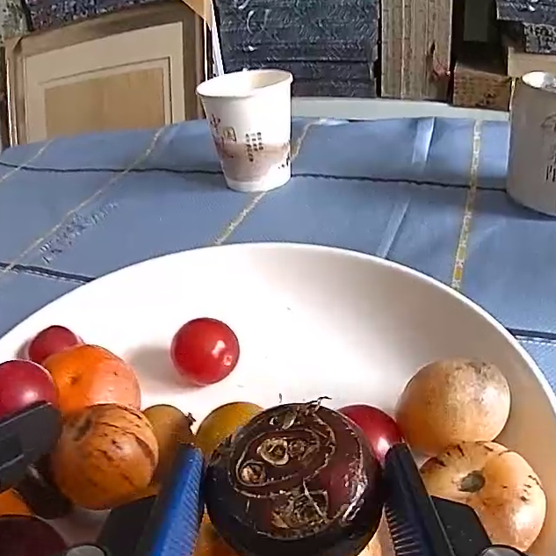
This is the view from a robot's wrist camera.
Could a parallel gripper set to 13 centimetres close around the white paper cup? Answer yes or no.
yes
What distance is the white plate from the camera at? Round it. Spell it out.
twenty-six centimetres
